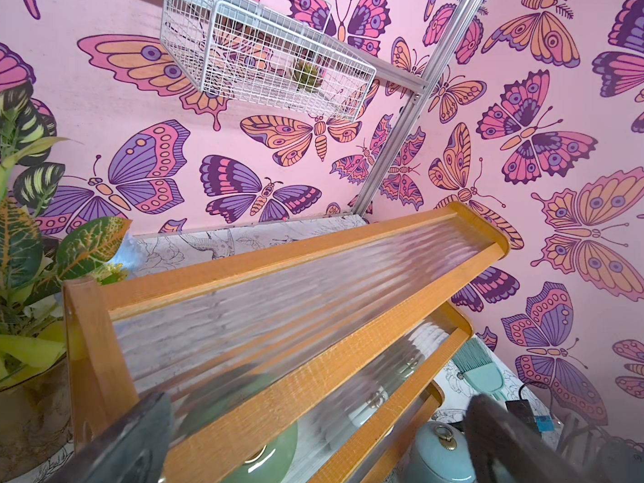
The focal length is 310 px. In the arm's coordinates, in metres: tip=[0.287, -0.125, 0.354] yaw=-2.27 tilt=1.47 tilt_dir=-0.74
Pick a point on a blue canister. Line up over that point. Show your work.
Blue canister: at (440, 462)
Where the gripper would land: (273, 480)
Gap right in the image ≈ 0.270 m
Gap up in the image ≈ 0.125 m
Image right, in the arm's axes = (cos(yaw), sin(yaw)) = (cos(-2.27), sin(-2.27)) = (-0.644, -0.765)
Image up, in the arm's axes = (-sin(yaw), cos(yaw)) = (0.765, -0.644)
Move = gap right × image right + gap up × image up = 0.270 × (-0.644, -0.765) + 0.125 × (0.765, -0.644) = (-0.078, -0.287) m
Target = tip + move = (0.287, -0.125) + (-0.078, -0.287) = (0.209, -0.412) m
Distance to move = √((-0.078)² + (-0.287)²) = 0.297 m
Lined up before the move (within 0.02 m)? 0.297 ≥ 0.02, so no
